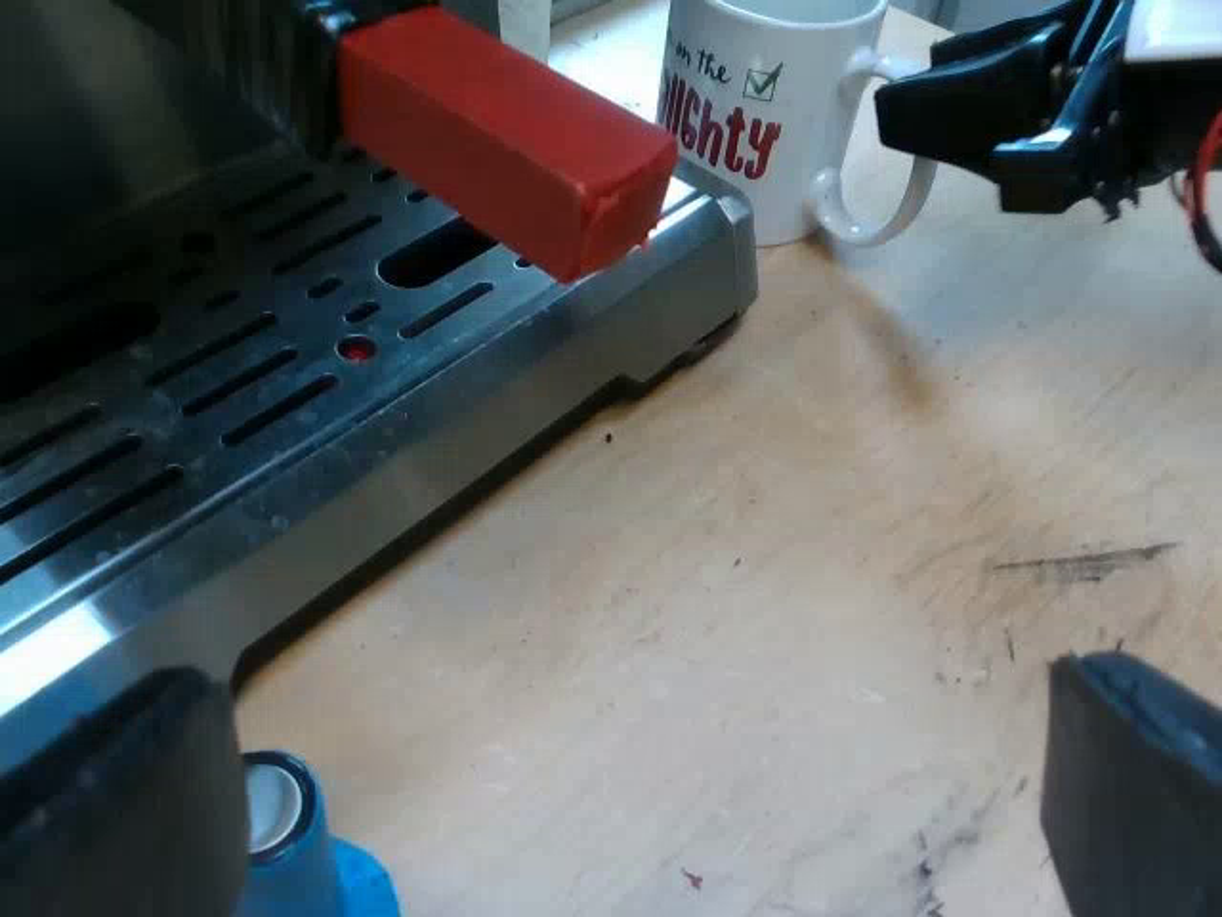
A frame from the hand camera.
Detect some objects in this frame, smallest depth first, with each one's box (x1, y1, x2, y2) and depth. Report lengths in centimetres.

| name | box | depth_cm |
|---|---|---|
| blue cylindrical object | [237, 751, 344, 917] | 21.3 |
| silver espresso machine | [0, 0, 756, 779] | 31.3 |
| white mug | [657, 0, 936, 245] | 42.9 |

